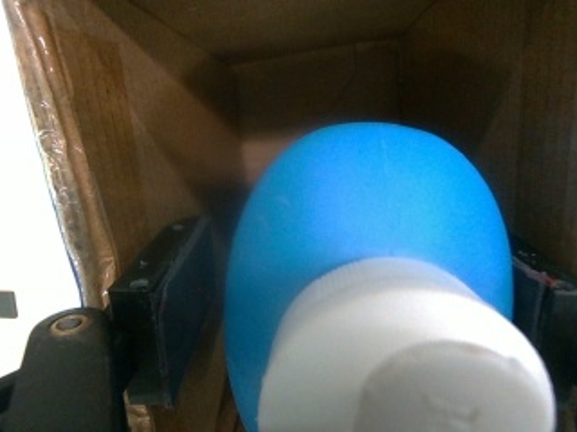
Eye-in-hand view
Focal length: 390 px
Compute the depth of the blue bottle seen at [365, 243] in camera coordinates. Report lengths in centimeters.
6.7 cm

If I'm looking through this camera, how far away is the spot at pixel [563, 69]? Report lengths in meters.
0.079 m

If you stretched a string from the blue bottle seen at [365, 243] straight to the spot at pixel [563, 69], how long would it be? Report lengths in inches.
2.2 in

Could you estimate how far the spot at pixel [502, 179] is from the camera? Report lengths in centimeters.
9.2 cm

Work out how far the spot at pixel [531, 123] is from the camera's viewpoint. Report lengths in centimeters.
9.3 cm

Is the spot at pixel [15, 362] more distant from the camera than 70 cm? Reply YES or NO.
NO

